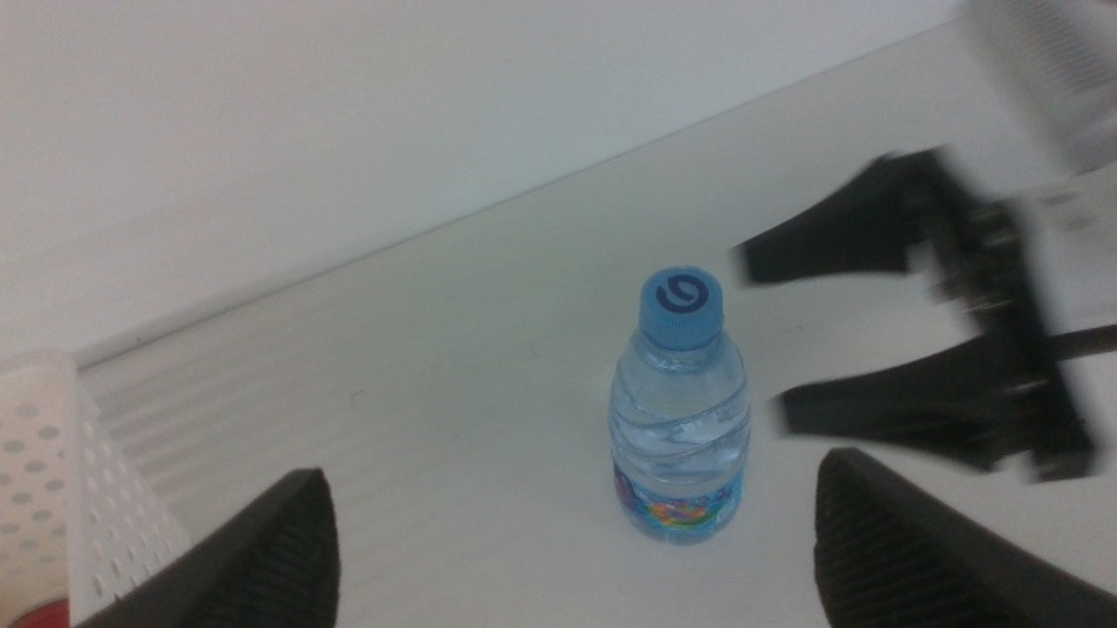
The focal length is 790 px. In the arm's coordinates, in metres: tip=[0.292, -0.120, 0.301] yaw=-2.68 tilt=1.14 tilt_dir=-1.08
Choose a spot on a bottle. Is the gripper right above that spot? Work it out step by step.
Bottle: at (679, 410)
Where the gripper would land: below the image
Gap right in the image ≈ 0.034 m
Gap up in the image ≈ 0.140 m
Image right, in the arm's axes = (cos(yaw), sin(yaw)) = (cos(-2.68), sin(-2.68)) = (-0.895, -0.445)
Image up, in the arm's axes = (-sin(yaw), cos(yaw)) = (0.445, -0.895)
Move = gap right × image right + gap up × image up = 0.034 × (-0.895, -0.445) + 0.140 × (0.445, -0.895) = (0.032, -0.140) m
Target = tip + move = (0.292, -0.120) + (0.032, -0.140) = (0.324, -0.260) m
Distance to move = √(0.032² + (-0.140)²) = 0.144 m
Lined up (within 0.02 m)? 0.144 ≥ 0.02, so no
